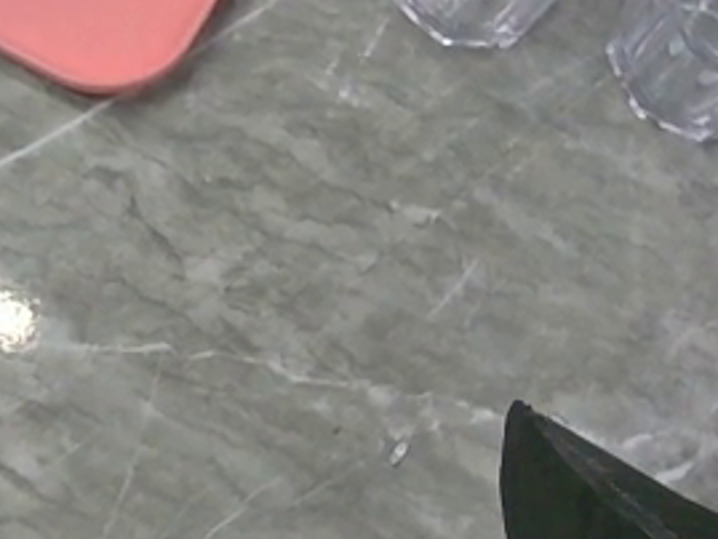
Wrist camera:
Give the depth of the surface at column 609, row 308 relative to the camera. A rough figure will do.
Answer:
0.38 meters
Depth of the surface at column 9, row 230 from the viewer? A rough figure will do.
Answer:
0.34 meters
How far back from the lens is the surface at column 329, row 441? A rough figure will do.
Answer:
0.34 meters
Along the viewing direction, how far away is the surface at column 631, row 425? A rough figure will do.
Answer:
0.37 meters
